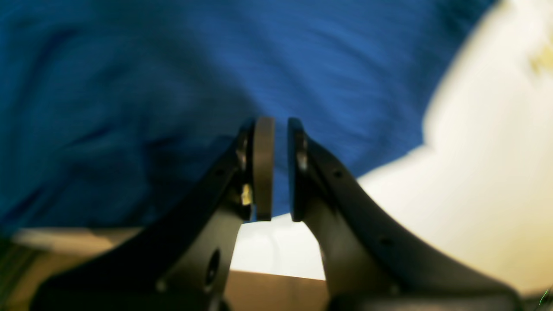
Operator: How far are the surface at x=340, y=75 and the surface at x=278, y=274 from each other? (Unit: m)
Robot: Just about 0.211 m.
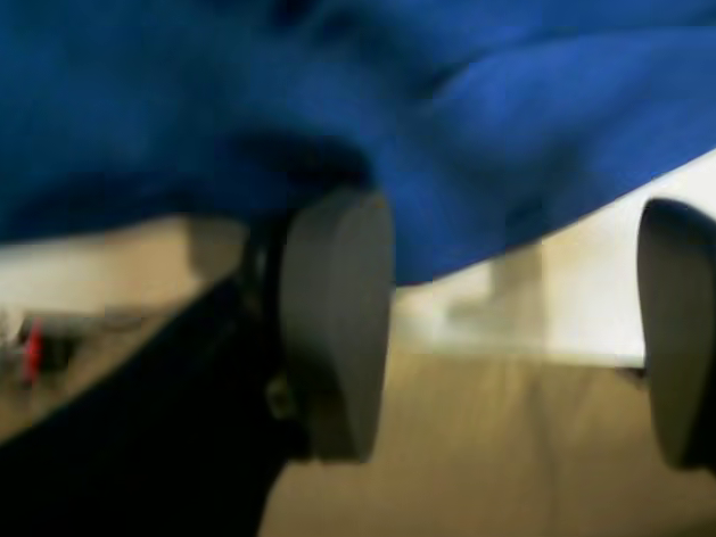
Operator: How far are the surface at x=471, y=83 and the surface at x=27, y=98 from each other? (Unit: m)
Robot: Just about 0.091 m.
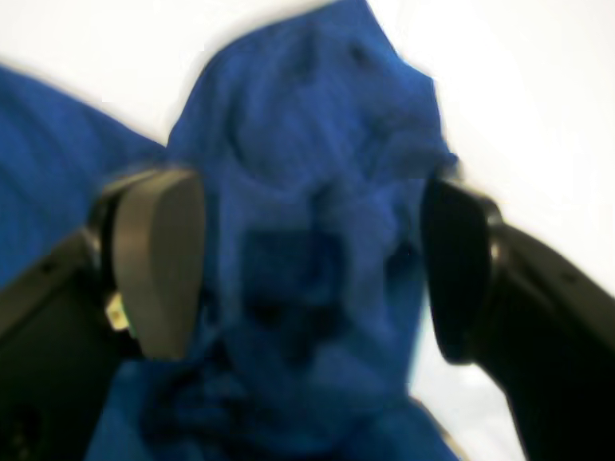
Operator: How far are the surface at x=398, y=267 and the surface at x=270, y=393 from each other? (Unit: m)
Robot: Just about 0.063 m.
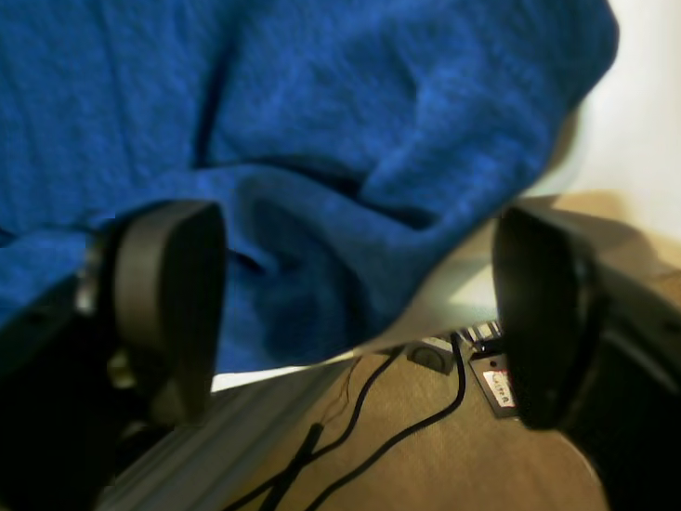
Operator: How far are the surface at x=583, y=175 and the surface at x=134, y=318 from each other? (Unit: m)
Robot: Just about 0.083 m.
